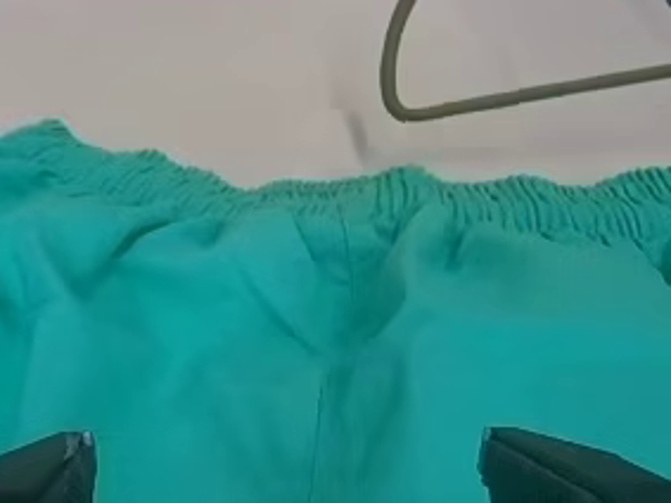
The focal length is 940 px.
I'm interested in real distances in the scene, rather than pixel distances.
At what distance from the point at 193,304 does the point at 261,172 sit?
3.27 inches

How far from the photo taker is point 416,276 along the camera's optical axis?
18.7cm

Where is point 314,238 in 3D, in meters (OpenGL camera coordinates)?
(-0.005, 0.003, -0.219)

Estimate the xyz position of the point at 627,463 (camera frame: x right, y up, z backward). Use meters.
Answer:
(0.027, -0.020, -0.088)

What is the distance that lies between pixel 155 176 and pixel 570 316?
0.389ft

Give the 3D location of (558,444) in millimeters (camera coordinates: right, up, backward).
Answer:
(23, -20, -97)

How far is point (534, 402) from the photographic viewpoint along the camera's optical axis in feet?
0.539

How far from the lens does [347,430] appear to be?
0.172 m

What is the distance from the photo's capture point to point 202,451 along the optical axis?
18.5cm

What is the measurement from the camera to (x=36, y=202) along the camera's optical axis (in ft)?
0.695

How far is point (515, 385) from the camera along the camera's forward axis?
0.166 m

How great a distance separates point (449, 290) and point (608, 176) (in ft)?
0.403

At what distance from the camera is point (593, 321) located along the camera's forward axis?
7.08 inches

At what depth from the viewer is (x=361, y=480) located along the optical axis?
15.9 centimetres

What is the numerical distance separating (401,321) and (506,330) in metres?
0.019

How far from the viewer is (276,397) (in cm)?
19.2

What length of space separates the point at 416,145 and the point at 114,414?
0.144 meters

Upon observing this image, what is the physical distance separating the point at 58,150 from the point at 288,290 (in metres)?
0.085
